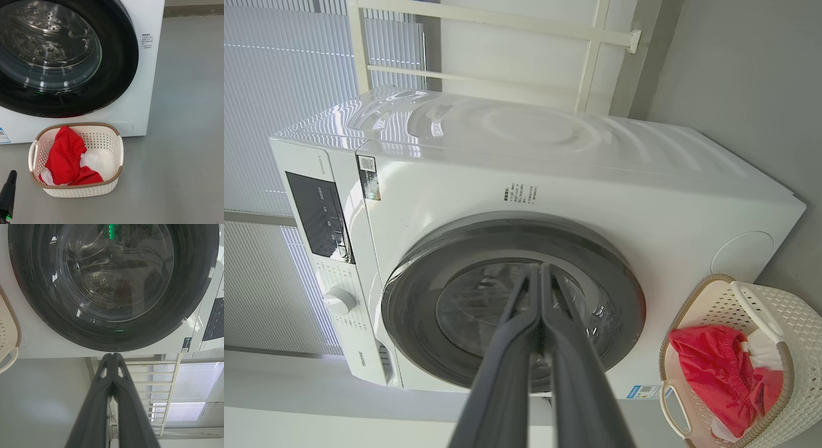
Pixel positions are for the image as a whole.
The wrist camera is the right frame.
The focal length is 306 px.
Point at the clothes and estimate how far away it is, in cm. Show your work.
Pixel: (712, 367)
Edge pixels: (695, 394), (741, 348)
Apparent size = √((741 − 695)² + (394 − 348)²) = 65 px
Actual size ≈ 10.8 cm
Distance from the camera = focal length × actual size / apparent size = 306 × 10.8 / 65 = 50.8 cm
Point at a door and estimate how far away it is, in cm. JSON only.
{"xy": [413, 298], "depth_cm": 50.7}
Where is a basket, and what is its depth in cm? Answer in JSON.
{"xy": [818, 355], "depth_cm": 33.9}
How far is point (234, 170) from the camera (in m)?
1.335
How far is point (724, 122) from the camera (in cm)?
69.4
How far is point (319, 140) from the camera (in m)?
0.424
